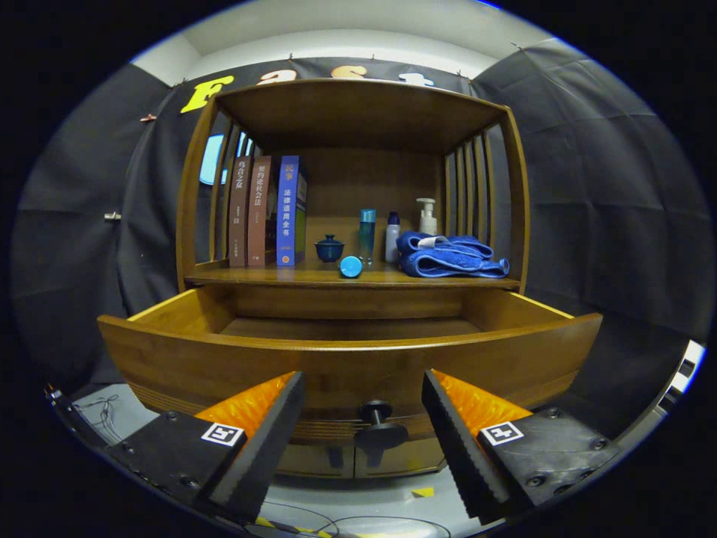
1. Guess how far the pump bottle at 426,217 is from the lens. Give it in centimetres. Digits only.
58.2
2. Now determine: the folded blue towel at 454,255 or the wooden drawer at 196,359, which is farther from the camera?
folded blue towel
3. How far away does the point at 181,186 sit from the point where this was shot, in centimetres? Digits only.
27.8
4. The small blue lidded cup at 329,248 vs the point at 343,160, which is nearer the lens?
small blue lidded cup at 329,248
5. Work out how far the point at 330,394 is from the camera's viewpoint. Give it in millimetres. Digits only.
159
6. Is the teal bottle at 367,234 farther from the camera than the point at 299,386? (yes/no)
yes
